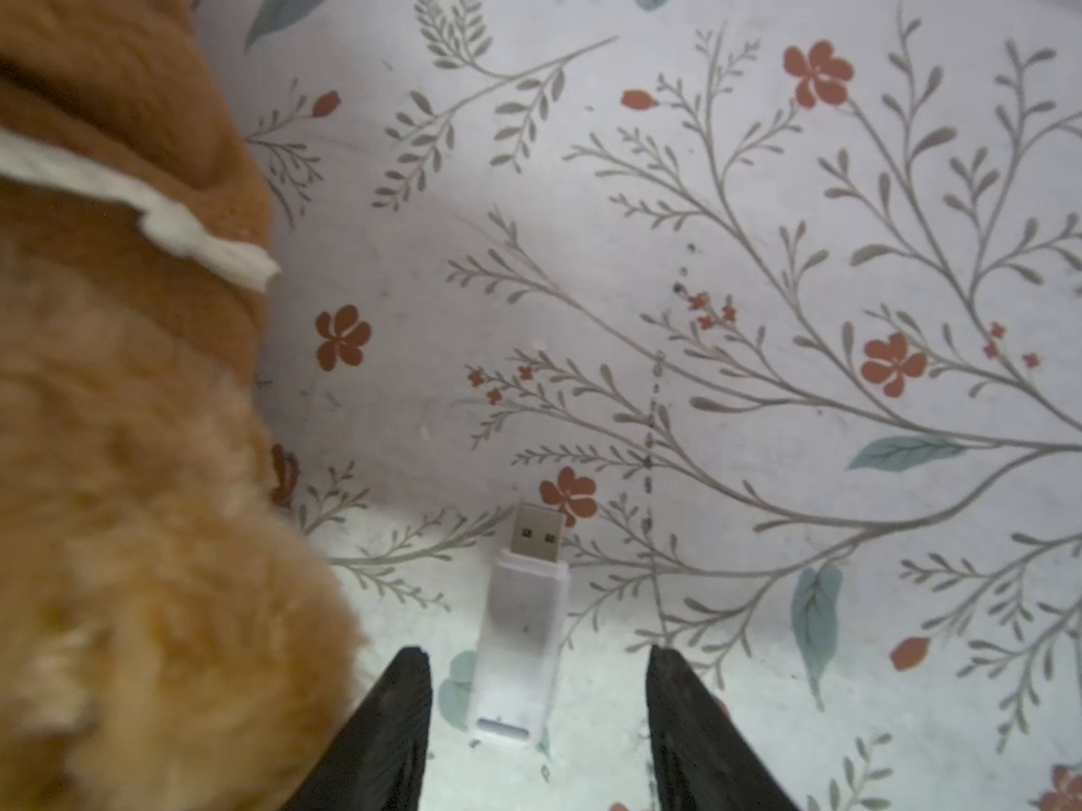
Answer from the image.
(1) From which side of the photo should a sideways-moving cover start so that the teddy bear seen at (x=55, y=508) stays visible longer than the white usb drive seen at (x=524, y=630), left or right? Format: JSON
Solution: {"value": "right"}
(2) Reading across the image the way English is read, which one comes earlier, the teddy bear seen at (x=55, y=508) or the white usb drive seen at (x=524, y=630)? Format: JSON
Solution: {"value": "the teddy bear"}
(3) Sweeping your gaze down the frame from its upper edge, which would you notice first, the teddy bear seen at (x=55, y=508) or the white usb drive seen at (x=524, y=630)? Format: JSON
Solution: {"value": "the teddy bear"}
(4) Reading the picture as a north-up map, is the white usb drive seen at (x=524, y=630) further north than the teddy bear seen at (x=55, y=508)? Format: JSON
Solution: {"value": "no"}
